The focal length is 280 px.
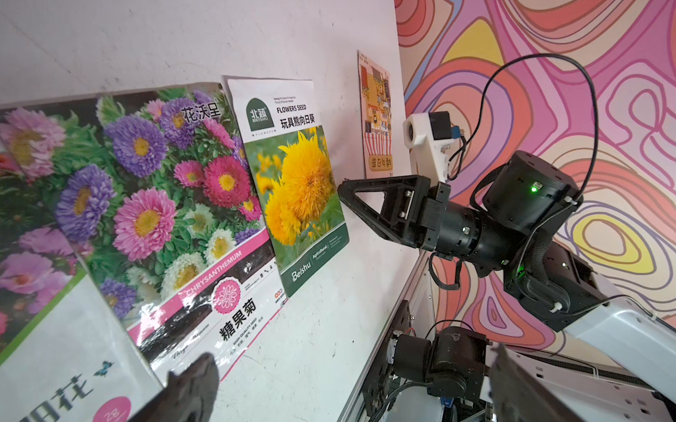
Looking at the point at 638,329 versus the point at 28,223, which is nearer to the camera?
the point at 28,223

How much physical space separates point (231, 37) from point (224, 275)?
0.526 ft

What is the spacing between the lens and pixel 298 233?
0.27m

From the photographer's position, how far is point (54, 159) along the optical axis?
0.13 metres

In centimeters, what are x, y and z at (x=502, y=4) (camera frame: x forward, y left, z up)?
(48.1, -29.6, 34.6)

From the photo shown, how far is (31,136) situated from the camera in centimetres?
12.1

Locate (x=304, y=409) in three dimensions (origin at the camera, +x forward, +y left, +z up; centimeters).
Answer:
(27.4, 3.2, -18.6)

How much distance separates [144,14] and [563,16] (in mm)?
603

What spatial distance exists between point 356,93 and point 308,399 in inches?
13.60

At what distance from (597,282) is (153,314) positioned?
16.10 inches

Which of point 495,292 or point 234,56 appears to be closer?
point 234,56

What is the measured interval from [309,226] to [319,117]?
0.11 m

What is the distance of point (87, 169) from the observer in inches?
5.33

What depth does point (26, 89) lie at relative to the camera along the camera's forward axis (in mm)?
120

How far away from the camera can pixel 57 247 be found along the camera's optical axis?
4.97 inches

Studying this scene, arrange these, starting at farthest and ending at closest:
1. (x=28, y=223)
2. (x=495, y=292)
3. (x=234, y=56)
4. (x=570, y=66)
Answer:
(x=495, y=292) > (x=570, y=66) > (x=234, y=56) > (x=28, y=223)

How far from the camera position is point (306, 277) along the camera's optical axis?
27.5 cm

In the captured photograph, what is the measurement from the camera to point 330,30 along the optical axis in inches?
12.38

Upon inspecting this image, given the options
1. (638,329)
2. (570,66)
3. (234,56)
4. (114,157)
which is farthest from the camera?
(570,66)

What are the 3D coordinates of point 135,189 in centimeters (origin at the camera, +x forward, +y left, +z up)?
(15.2, 10.8, 1.1)

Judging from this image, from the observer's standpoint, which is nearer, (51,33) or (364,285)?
(51,33)

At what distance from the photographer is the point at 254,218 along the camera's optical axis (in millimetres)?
222

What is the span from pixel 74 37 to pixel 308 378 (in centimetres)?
29.2
